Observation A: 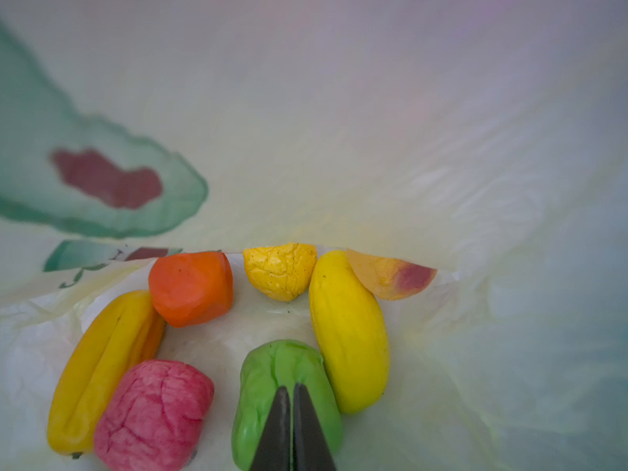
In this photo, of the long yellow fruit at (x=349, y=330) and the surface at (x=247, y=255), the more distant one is the surface at (x=247, y=255).
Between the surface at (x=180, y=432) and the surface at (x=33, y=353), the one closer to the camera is the surface at (x=180, y=432).
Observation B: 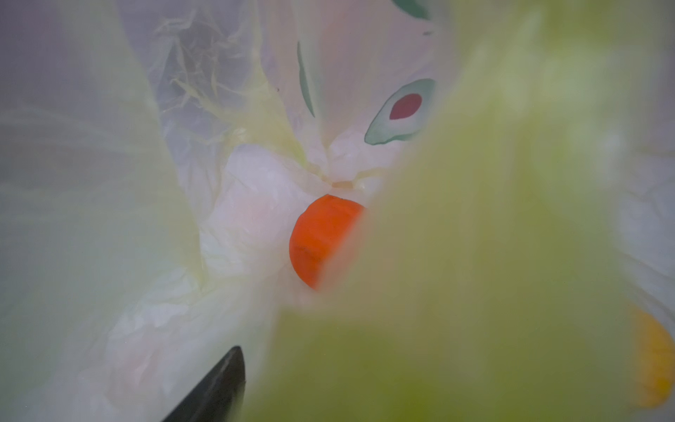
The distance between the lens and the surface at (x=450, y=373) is 18.2cm.
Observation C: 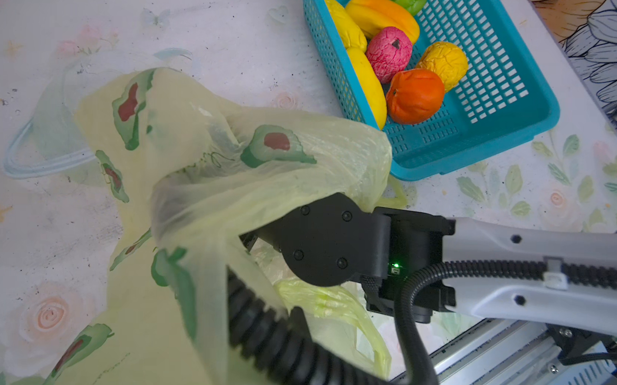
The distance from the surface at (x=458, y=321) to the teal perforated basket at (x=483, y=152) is 22.1cm.
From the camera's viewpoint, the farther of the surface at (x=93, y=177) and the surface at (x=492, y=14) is the surface at (x=492, y=14).
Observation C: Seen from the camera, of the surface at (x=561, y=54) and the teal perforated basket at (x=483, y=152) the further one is the surface at (x=561, y=54).
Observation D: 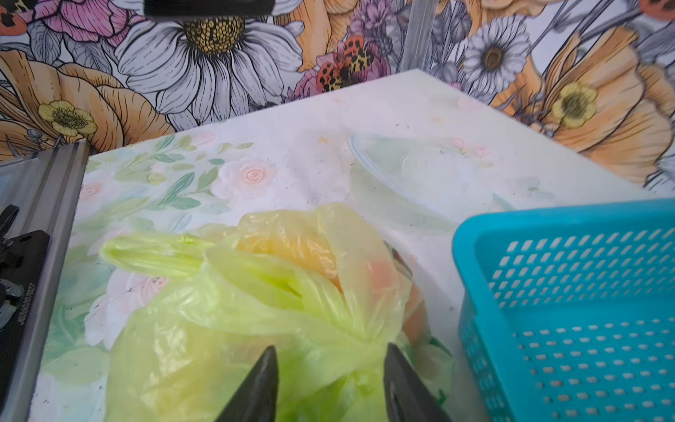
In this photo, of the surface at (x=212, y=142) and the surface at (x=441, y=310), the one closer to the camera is the surface at (x=441, y=310).
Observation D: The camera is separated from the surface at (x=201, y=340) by 10.2cm.
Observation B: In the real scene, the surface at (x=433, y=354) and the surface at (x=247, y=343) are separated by 14.5cm, point to point.
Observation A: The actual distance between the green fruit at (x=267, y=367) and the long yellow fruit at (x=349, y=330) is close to 6.3cm.
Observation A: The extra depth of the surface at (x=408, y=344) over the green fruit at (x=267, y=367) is 7.2cm.
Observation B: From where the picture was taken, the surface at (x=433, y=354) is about 19.0cm away.
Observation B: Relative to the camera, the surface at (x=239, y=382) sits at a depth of 8.3cm.
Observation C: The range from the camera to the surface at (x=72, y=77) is 32.1cm.
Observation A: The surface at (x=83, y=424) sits 15.6cm from the camera.
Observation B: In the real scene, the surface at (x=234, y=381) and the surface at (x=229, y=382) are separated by 0.4cm, point to point.
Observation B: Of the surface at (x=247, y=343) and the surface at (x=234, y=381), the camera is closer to the surface at (x=234, y=381).
